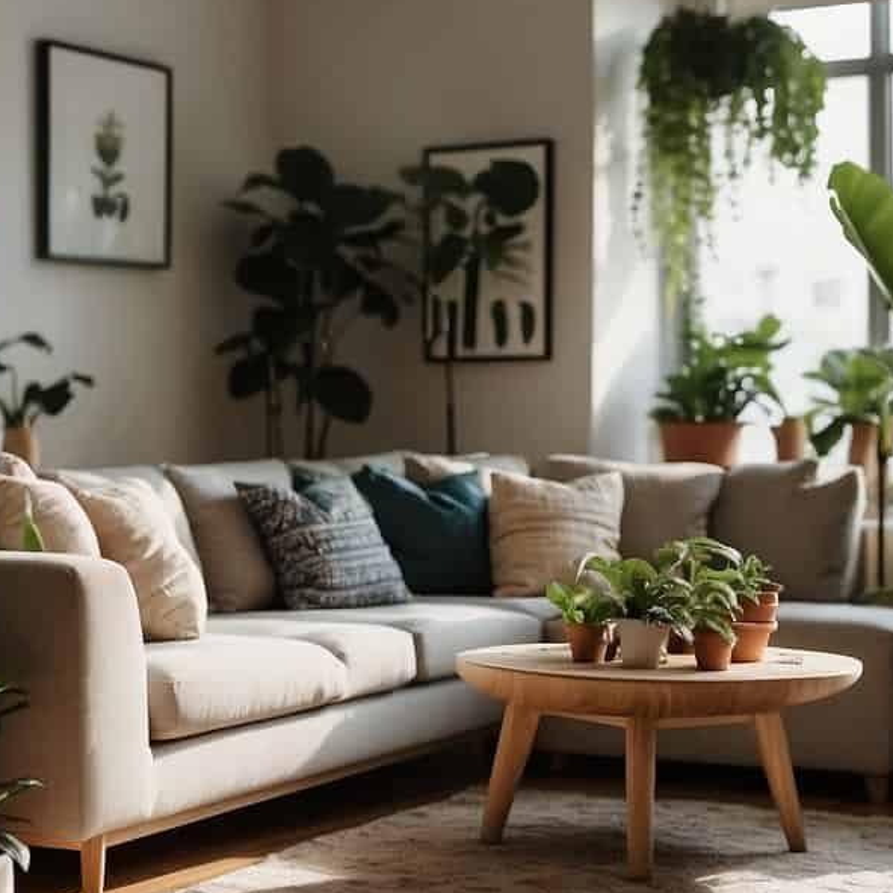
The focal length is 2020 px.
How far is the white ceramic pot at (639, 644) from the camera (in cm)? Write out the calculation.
Opposite edges: (615, 633), (670, 633)
True size ≈ 11.6 cm
Apparent size = 670 - 615 = 55 px
Depth = focal length · true size / apparent size = 2020 · 11.6 / 55 = 426.0 cm
